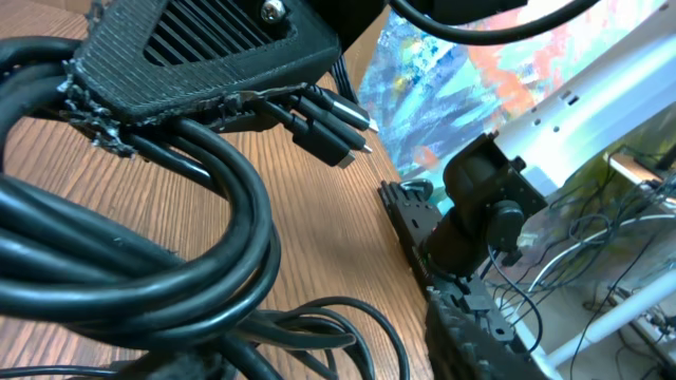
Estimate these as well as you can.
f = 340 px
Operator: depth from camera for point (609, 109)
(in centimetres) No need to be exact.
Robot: Roughly 27 cm from the viewpoint.
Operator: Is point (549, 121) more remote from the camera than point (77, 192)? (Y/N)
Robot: N.
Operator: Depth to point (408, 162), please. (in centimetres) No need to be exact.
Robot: 109 cm, roughly.
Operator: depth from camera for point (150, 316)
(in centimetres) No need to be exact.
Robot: 5 cm or so.
